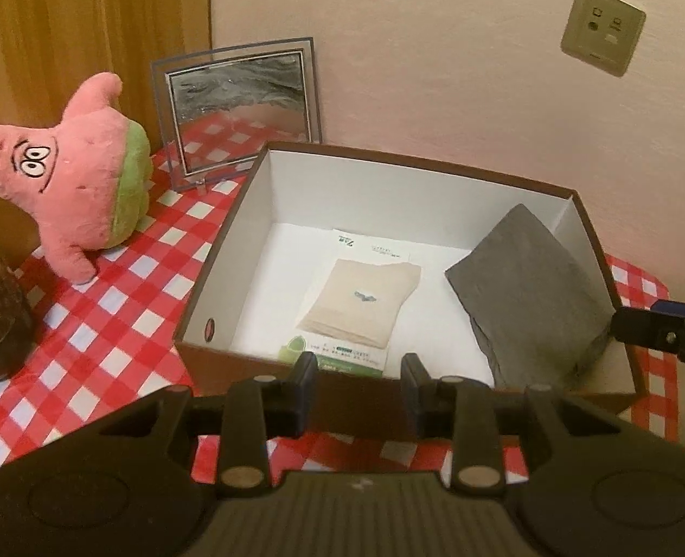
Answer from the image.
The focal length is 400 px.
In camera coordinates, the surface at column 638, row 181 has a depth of 41 cm.
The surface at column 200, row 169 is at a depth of 50 cm.
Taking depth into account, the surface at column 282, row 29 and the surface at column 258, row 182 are 29 cm apart.
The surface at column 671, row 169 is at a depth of 37 cm.
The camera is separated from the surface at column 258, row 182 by 39 cm.
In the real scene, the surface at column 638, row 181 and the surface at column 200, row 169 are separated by 57 cm, point to point.
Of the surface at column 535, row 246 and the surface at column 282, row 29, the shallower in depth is the surface at column 535, row 246.
